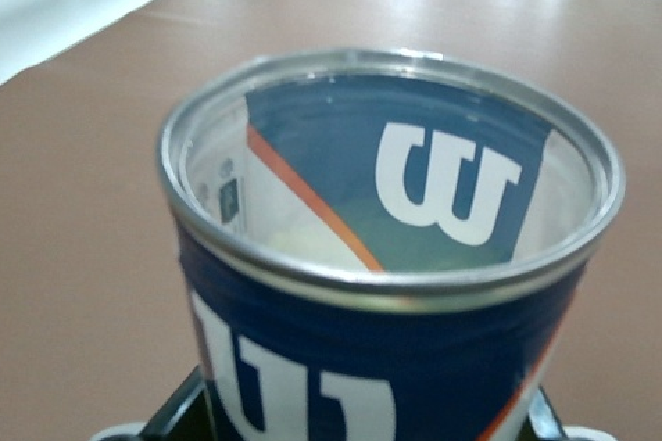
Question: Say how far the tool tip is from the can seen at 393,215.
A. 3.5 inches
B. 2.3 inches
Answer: B.

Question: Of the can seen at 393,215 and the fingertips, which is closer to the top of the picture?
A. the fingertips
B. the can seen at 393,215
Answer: B.

